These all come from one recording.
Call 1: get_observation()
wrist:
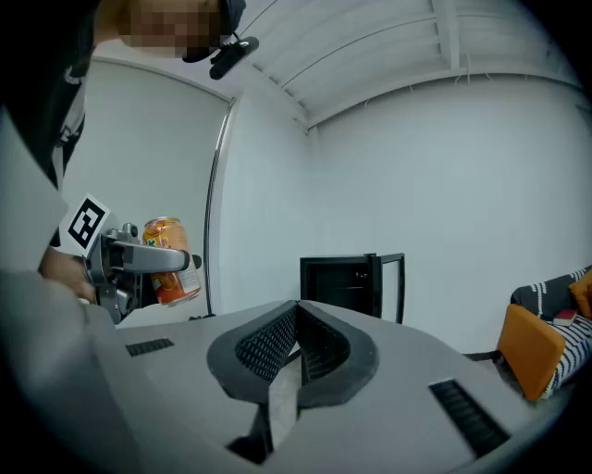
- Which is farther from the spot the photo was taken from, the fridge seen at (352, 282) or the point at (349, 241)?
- the point at (349, 241)
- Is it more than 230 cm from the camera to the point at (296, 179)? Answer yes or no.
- no
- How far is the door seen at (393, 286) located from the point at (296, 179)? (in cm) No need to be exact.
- about 127 cm
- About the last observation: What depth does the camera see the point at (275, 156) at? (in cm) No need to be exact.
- about 119 cm
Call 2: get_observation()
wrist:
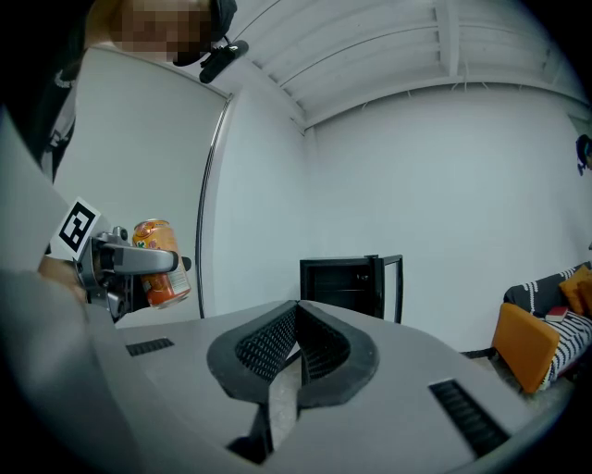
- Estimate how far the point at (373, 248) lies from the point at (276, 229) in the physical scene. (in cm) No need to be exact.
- about 90 cm
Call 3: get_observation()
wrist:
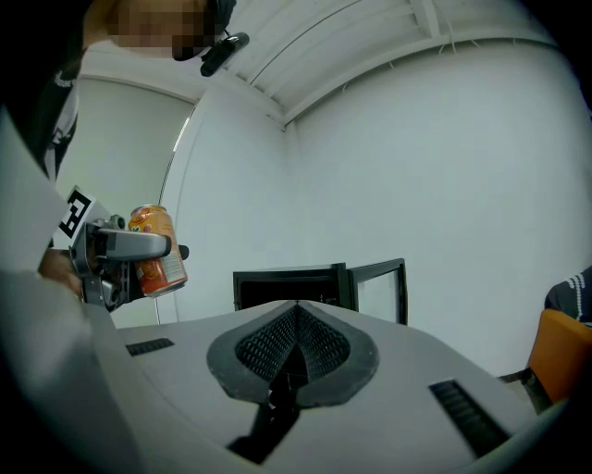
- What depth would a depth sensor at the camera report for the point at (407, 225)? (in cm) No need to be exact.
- about 76 cm
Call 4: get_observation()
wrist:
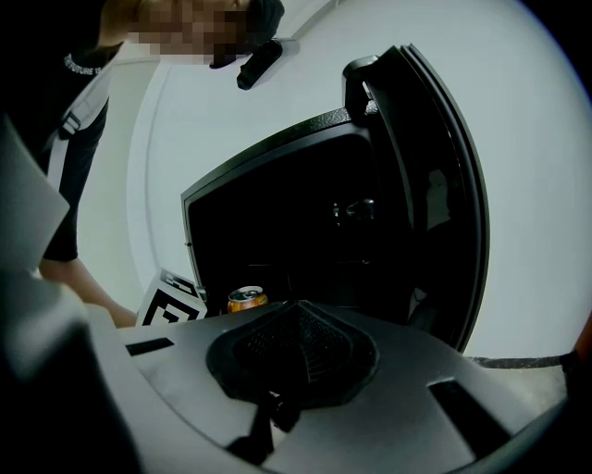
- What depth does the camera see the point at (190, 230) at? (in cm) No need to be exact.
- about 24 cm
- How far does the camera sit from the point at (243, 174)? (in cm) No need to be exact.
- about 16 cm
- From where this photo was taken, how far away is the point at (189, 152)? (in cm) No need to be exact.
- about 53 cm
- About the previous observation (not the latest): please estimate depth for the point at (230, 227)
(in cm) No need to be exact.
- about 87 cm
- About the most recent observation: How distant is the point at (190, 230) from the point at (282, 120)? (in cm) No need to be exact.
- about 112 cm
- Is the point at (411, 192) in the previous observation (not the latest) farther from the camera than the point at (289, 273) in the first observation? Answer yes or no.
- no
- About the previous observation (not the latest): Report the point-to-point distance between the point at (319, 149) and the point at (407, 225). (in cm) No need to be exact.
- about 102 cm
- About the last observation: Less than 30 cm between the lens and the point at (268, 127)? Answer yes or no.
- no
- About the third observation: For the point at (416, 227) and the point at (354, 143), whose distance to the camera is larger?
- the point at (354, 143)
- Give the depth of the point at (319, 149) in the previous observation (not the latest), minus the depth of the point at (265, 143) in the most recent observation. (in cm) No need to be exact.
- 108 cm
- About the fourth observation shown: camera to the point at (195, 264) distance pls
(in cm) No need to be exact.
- about 25 cm
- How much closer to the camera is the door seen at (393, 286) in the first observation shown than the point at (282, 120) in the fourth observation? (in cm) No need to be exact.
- 16 cm
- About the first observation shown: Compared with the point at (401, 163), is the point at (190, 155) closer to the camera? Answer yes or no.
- yes
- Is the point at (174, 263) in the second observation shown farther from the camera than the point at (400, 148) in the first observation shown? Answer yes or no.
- no
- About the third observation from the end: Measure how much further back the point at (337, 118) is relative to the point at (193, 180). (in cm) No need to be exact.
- about 62 cm
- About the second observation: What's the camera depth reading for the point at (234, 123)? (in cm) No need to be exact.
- about 85 cm
